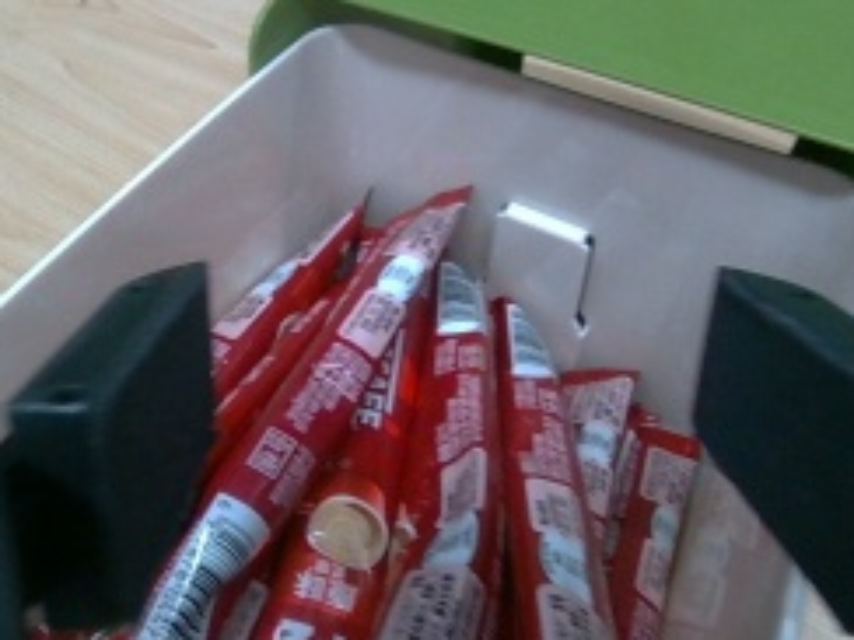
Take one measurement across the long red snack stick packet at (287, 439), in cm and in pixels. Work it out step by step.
True span ≈ 1.5 cm
Edge pixels: (256, 420), (325, 462)
Span in pixels = √((325 - 256)² + (462 - 420)²) = 81 px
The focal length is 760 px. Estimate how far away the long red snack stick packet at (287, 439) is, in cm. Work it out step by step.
Distance from the camera = focal length · true span / span in pixels = 760 · 1.5 / 81 = 14.1 cm
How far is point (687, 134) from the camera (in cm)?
15.8
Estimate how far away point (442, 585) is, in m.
0.116
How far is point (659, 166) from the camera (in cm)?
16.7
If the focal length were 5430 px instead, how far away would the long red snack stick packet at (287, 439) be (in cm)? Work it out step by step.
Distance from the camera = focal length · true span / span in pixels = 5430 · 1.5 / 81 = 100.6 cm
